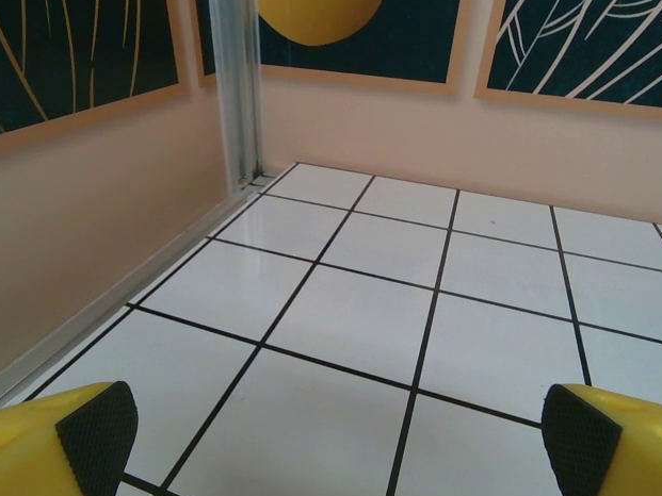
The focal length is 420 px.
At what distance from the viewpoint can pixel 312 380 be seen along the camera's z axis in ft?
0.821

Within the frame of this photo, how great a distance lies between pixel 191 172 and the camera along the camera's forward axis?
466 millimetres

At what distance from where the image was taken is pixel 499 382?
253 millimetres

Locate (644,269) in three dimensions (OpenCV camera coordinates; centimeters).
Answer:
(27.1, 1.9, 36.0)

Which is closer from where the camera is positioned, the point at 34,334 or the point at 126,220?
the point at 34,334

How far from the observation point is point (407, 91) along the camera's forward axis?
46.1cm

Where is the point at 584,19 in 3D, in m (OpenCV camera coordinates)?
(0.232, -0.209, 0.381)

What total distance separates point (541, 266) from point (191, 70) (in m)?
0.391

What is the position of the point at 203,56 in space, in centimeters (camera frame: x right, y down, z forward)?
(-13.8, -20.6, 45.4)

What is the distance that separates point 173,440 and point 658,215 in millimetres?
495

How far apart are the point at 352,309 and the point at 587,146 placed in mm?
312

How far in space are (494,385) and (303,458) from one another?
0.398ft

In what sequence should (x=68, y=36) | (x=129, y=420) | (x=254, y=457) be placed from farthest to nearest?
1. (x=68, y=36)
2. (x=254, y=457)
3. (x=129, y=420)

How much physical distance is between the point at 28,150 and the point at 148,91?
5.17 inches

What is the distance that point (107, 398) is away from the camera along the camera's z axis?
0.274ft

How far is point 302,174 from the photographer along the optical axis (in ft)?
1.674

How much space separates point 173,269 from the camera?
1.117ft

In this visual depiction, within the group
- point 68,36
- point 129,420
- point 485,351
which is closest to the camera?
point 129,420

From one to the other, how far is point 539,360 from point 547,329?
34mm

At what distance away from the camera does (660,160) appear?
0.411 meters

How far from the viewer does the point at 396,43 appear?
443 mm

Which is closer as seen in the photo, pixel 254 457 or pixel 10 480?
pixel 10 480

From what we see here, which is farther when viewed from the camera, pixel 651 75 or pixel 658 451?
pixel 651 75
